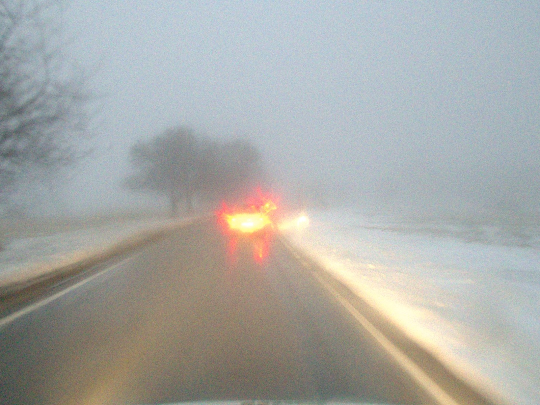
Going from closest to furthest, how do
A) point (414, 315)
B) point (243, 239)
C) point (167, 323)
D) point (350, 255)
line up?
point (167, 323) → point (414, 315) → point (350, 255) → point (243, 239)

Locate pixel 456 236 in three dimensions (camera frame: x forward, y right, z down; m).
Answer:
(24.71, 8.37, 1.44)

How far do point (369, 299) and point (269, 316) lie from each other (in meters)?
2.05

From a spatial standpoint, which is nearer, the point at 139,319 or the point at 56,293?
the point at 139,319

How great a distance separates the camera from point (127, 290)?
9068 millimetres

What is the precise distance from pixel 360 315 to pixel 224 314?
1879 millimetres

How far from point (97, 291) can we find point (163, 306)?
1.86 metres

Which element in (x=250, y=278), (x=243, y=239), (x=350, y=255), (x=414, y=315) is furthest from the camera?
(x=243, y=239)

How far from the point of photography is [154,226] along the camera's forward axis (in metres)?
29.3

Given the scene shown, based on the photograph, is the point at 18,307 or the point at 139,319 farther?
the point at 18,307

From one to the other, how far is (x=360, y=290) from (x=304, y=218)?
48.3 feet

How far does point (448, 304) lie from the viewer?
8.13 m

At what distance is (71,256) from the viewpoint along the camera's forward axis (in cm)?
1352

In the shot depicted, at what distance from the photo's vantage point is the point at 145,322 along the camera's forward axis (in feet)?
22.1

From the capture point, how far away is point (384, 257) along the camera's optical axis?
15.5m

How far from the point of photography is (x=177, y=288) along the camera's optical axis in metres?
9.30

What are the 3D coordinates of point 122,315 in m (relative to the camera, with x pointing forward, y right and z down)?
(7.28, -1.98, 1.45)

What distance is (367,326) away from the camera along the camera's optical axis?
6.92m

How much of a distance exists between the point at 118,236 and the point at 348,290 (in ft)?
45.6

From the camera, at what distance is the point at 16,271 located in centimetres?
1045

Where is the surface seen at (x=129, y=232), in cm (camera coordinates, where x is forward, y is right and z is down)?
(2322, -601, 122)

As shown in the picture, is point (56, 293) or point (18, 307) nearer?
point (18, 307)

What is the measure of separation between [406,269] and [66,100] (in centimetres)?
960
